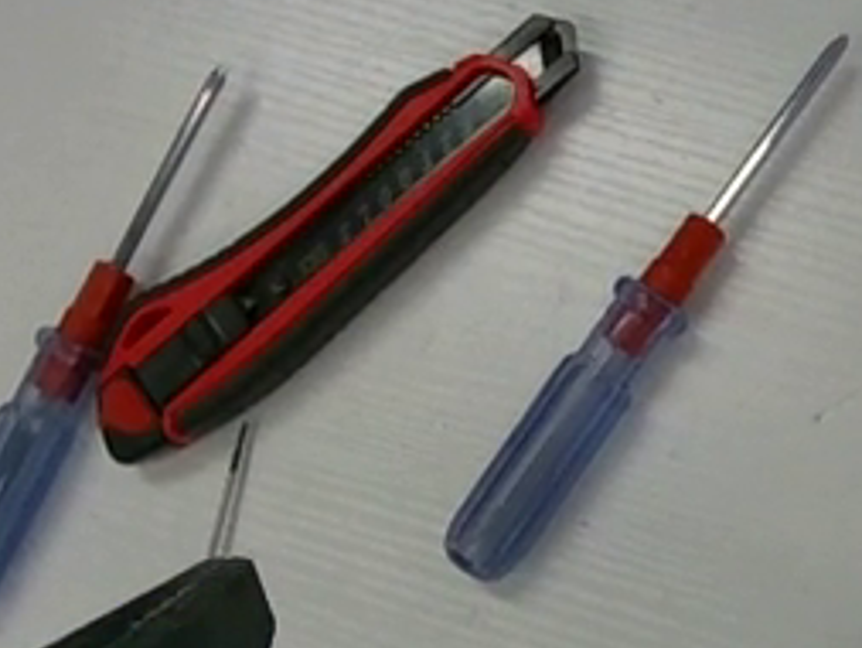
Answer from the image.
- Someone directly in front of the camera, looking back at it, wants to face the blue screwdriver located at (584, 400). Should they turn left or right?
- left
- If someone looked at this image through the back of the sheet, on which side of the blue screwdriver located at (584, 400) would they see the blue-handled thin screwdriver located at (15, 462), right or left?
- right
- Which image direction, right or left, takes a centred tool away from the blue-handled thin screwdriver located at (15, 462)?
- right
